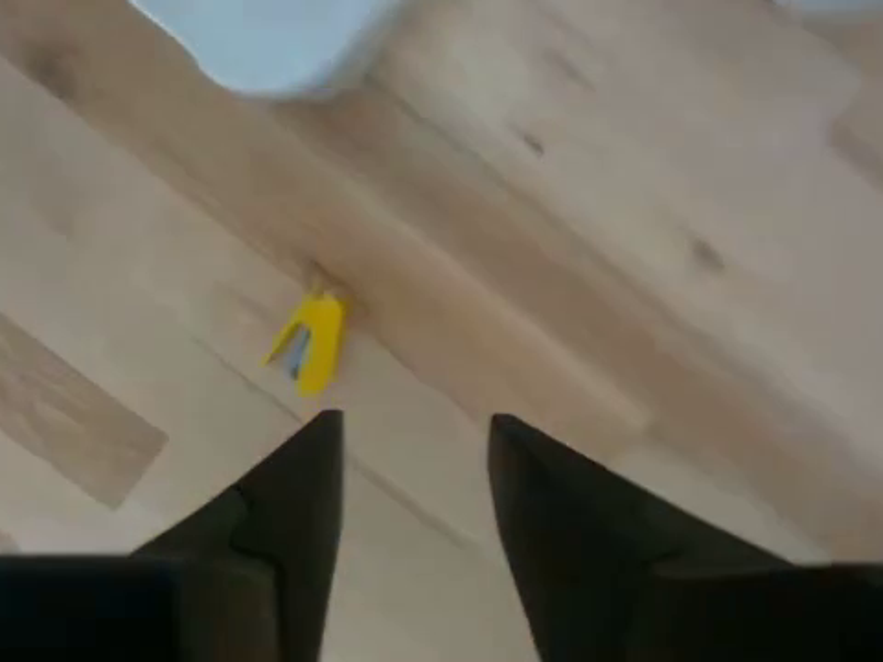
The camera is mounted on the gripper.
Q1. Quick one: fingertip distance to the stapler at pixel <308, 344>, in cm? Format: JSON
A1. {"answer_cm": 12.0}

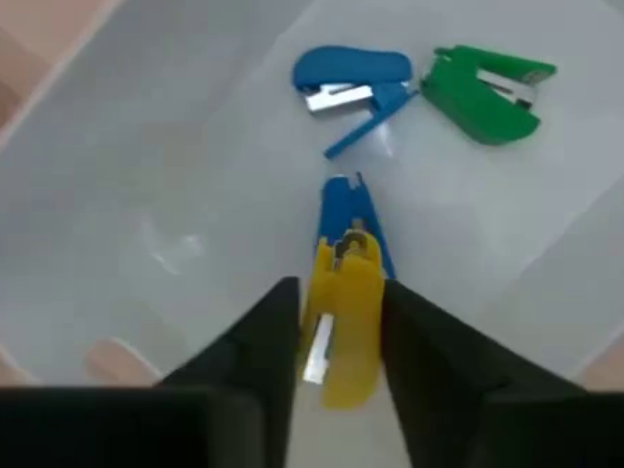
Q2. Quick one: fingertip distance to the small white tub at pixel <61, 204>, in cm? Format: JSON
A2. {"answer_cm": 8.2}

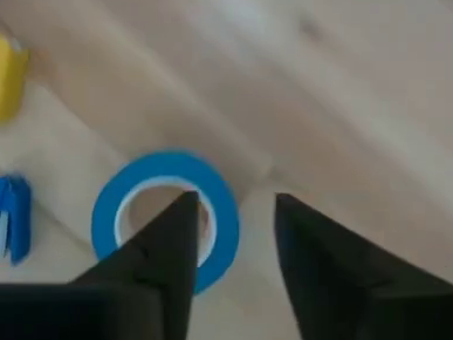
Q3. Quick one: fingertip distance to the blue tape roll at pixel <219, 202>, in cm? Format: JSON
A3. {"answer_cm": 5.0}

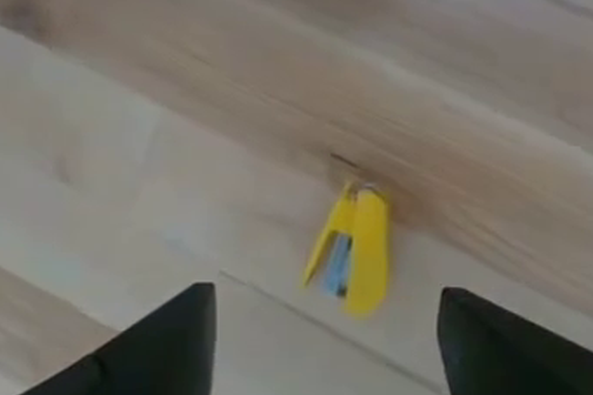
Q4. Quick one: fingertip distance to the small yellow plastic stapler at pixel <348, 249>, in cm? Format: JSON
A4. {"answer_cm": 6.8}

